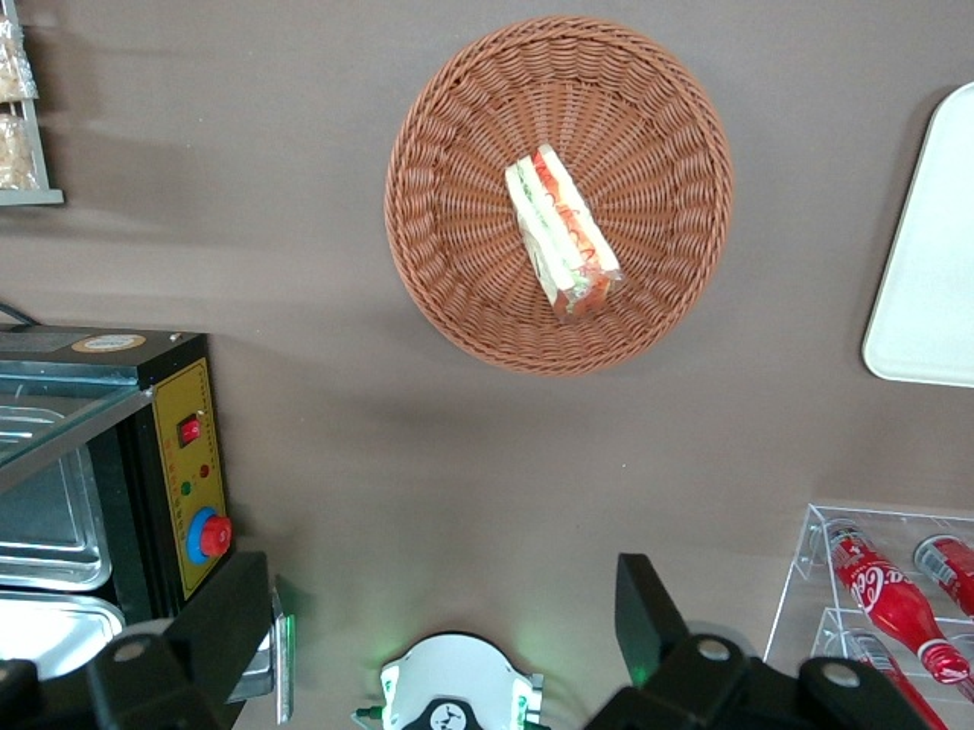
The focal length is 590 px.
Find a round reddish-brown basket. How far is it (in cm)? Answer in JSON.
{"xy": [457, 274], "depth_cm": 56.6}
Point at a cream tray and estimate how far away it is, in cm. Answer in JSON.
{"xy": [932, 259], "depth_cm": 54.2}
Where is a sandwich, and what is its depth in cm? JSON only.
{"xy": [559, 228], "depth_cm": 46.0}
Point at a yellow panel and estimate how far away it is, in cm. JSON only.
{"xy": [190, 487], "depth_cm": 58.7}
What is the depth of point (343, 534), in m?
0.687
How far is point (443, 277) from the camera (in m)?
0.557
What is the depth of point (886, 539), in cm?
64.0
